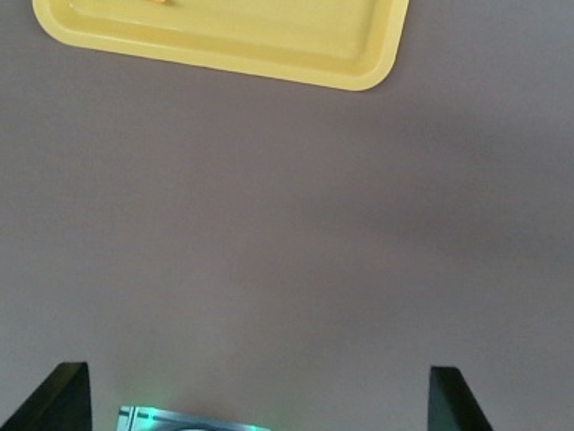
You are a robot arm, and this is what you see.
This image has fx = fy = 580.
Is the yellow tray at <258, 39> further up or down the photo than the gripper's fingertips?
up
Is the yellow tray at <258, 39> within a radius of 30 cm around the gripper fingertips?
no
